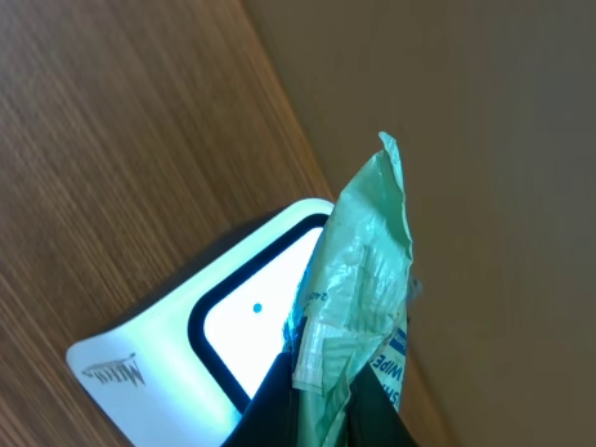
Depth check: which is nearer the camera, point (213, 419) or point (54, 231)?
point (213, 419)
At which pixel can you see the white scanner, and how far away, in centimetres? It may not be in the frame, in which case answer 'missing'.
(158, 357), 16.0 cm
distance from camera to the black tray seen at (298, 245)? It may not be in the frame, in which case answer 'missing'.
missing
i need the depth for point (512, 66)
~20.8 cm
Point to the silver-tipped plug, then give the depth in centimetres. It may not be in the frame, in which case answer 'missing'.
missing
